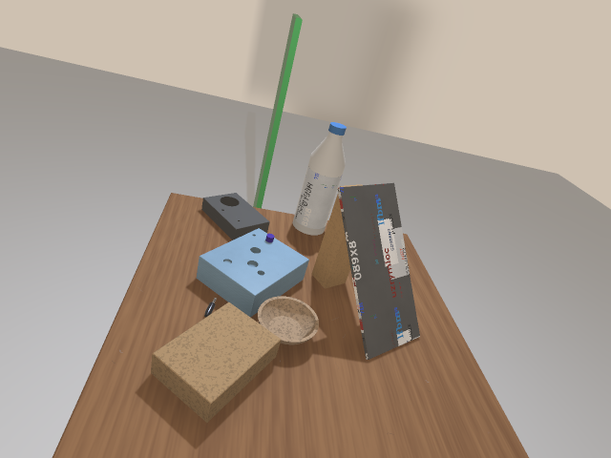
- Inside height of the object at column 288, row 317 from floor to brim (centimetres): 2.0
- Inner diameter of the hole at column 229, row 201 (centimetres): 3.7
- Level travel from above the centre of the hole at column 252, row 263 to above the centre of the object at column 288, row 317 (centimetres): 10.3
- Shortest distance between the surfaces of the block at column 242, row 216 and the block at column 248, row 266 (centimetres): 2.9
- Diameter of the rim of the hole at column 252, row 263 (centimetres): 1.7
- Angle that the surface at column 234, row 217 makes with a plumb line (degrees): 90
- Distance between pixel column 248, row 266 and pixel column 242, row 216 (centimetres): 17.0
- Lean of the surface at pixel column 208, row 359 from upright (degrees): 90
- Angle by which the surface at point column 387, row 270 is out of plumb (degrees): 40
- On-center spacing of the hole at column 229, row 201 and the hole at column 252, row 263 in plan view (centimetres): 21.3
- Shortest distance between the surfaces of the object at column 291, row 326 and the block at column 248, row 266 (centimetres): 0.7
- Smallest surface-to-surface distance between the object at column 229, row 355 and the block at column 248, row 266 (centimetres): 2.8
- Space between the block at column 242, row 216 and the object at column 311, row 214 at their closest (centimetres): 6.8
